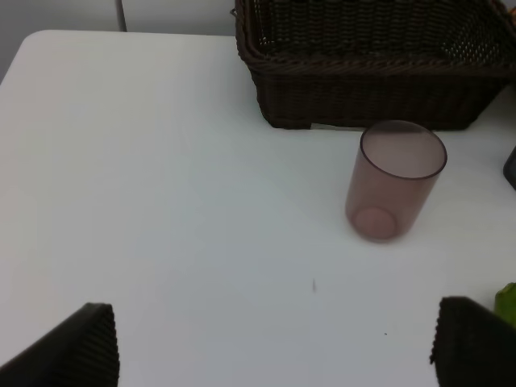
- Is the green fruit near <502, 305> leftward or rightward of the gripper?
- Right, judging by the image.
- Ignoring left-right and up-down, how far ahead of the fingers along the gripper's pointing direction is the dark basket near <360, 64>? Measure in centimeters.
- That'd be 36.8 cm.
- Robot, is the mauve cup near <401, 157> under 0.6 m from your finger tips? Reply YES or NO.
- YES
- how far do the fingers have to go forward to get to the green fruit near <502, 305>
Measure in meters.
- Approx. 0.220 m.
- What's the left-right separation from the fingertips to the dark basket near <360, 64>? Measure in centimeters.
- That's 9.0 cm to the right.
